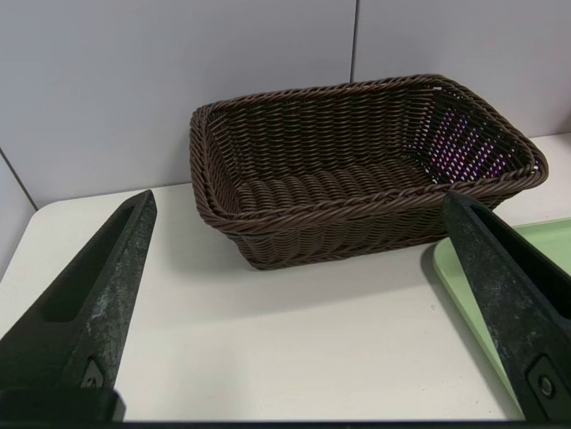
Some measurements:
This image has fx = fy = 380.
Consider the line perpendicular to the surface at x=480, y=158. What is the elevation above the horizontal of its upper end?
about 11 degrees
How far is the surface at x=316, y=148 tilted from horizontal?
about 78 degrees
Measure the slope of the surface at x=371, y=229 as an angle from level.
about 69 degrees
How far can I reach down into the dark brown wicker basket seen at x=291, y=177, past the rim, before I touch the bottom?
about 9.6 centimetres
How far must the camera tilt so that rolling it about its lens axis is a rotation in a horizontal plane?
about 48 degrees
